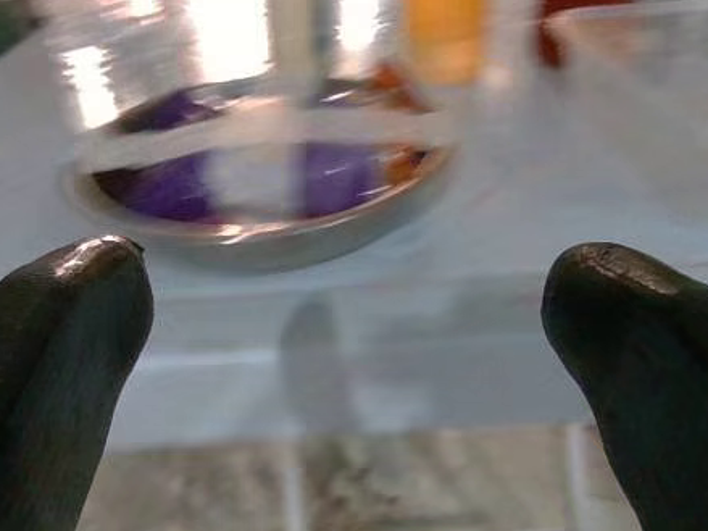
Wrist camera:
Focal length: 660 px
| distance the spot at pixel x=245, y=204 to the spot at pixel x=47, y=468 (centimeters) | 18.6 |
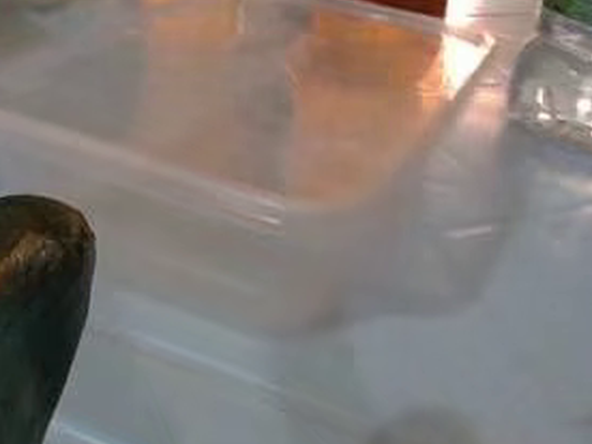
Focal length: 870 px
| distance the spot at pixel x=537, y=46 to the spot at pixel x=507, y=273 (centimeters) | 14.7 |
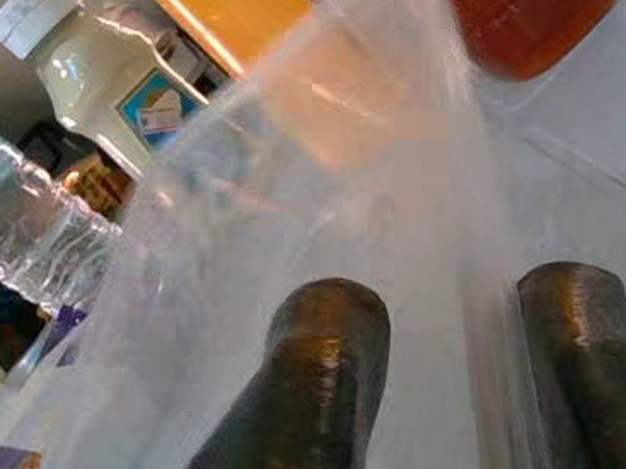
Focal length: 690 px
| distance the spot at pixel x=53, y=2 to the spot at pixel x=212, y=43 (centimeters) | 8.6 |
